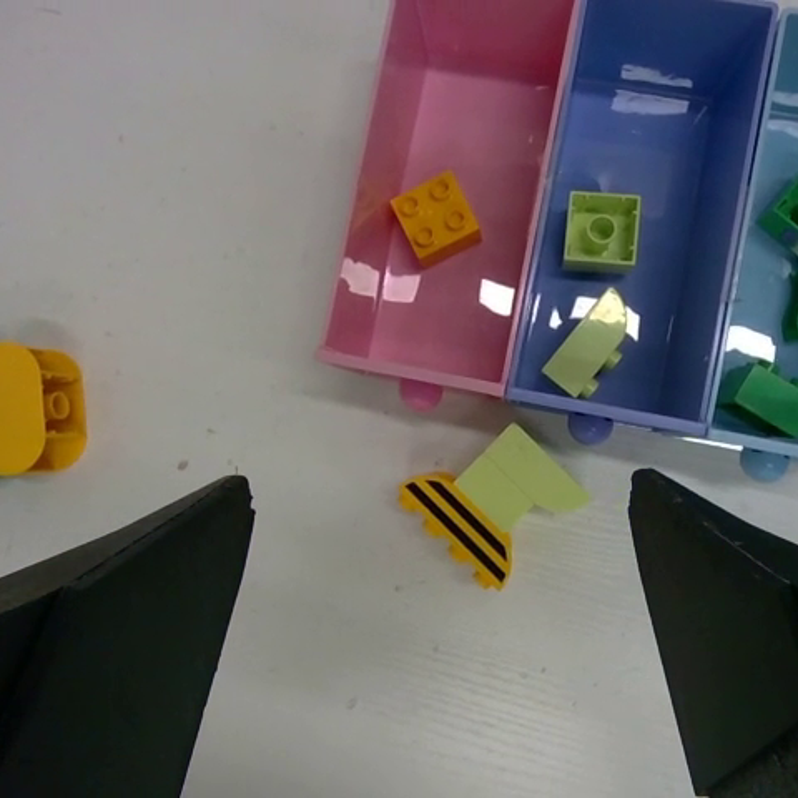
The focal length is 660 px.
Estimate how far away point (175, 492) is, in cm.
33.0
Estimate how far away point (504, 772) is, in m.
0.311
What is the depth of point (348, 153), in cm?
33.2
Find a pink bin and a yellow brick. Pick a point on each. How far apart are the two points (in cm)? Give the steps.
Pink bin: pixel (471, 67), depth ≈ 32.1 cm
Yellow brick: pixel (434, 215), depth ≈ 30.3 cm
Difference across the image ≈ 8.0 cm
Depth difference = 32.1 - 30.3 = 1.8 cm
Distance = √(difference across the image² + depth difference²) = √(8.0² + 1.8²) = 8.2 cm
